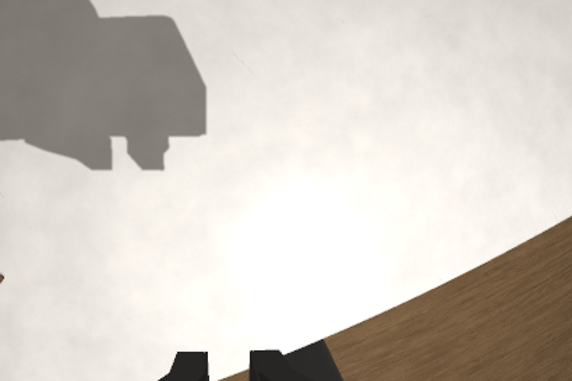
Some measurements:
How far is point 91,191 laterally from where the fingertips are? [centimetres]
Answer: 9.9 centimetres left to line up with point 91,191.
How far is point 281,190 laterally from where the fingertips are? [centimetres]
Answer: 5.5 centimetres right to line up with point 281,190.
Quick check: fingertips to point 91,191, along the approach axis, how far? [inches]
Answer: Approximately 8.5 inches.
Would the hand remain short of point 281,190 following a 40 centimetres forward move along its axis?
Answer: no
